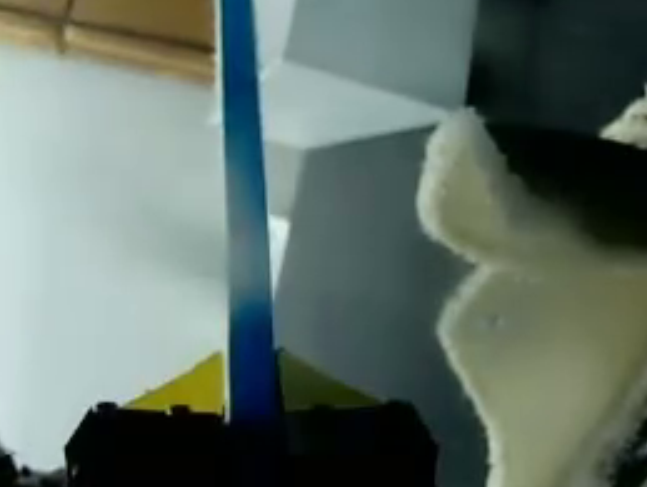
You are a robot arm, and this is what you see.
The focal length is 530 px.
* **farthest of the insole at x=248, y=226 and the spot at x=435, y=16:** the spot at x=435, y=16
* **the spot at x=76, y=161 distance from lens:** 137 centimetres
* **sensor-to-spot at x=218, y=283 distance:** 154 centimetres
* **the spot at x=168, y=211 camera depth:** 147 centimetres
* **farther of the spot at x=403, y=161 and the spot at x=21, y=343:** the spot at x=21, y=343
* **distance camera to the spot at x=186, y=260:** 150 centimetres
